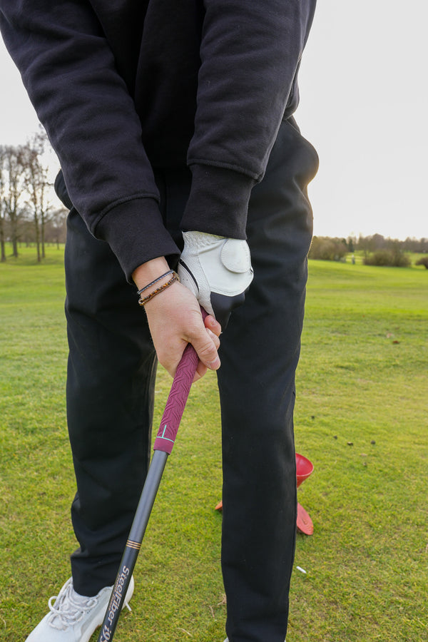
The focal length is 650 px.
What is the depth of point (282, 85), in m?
0.768
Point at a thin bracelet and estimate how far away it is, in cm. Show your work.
Location: (158, 289)
Edges: (138, 304), (177, 275)
Span in the image = √((177 − 138)² + (304 − 275)²) = 49 px
True span ≈ 6.0 cm
Distance = focal length × true span ÷ span in the image = 650 × 6.0 ÷ 49 = 79.6 cm
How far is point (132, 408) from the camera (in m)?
1.014
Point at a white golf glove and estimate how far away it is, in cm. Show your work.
Location: (215, 272)
Edges: (201, 232), (227, 324)
Span in the image = √((227 − 201)² + (324 − 232)²) = 96 px
True span ≈ 11.9 cm
Distance = focal length × true span ÷ span in the image = 650 × 11.9 ÷ 96 = 80.6 cm
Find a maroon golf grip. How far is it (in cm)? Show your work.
Location: (176, 400)
Edges: (162, 450), (192, 346)
Span in the image = √((192 − 162)² + (450 − 346)²) = 108 px
True span ≈ 13.2 cm
Distance = focal length × true span ÷ span in the image = 650 × 13.2 ÷ 108 = 79.4 cm
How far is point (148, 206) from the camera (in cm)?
78.2
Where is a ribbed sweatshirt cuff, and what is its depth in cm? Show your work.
Location: (137, 234)
Edges: (108, 212), (175, 263)
Span in the image = √((175 − 108)² + (263 − 212)²) = 84 px
True span ≈ 10.2 cm
Distance = focal length × true span ÷ span in the image = 650 × 10.2 ÷ 84 = 78.9 cm
